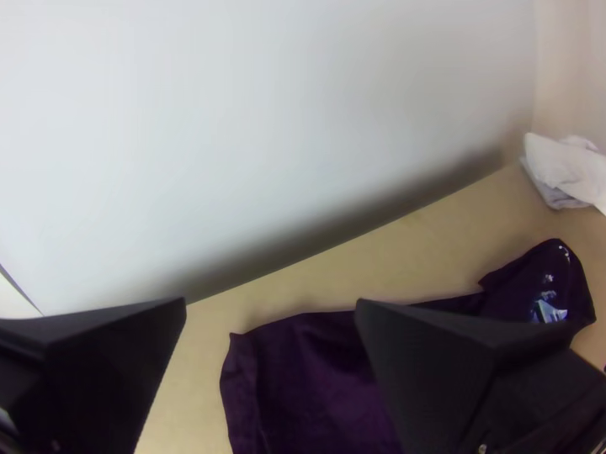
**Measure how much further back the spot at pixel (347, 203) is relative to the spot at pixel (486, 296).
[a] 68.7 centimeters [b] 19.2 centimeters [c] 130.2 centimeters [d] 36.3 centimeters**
[d]

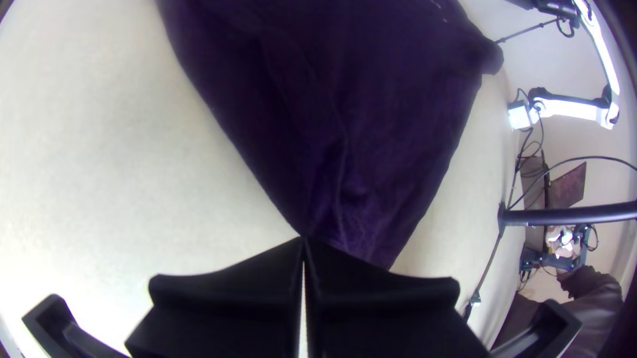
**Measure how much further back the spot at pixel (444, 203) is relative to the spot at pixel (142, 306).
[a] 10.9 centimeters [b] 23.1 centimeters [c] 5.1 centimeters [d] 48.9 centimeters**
[a]

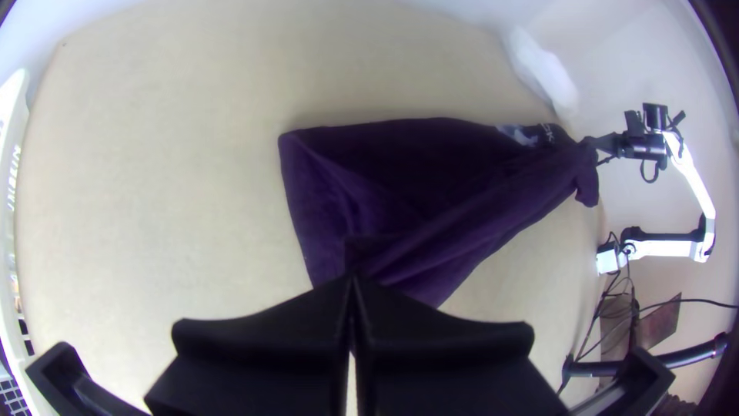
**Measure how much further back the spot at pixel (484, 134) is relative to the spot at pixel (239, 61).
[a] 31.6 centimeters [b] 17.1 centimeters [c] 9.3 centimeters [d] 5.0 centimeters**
[c]

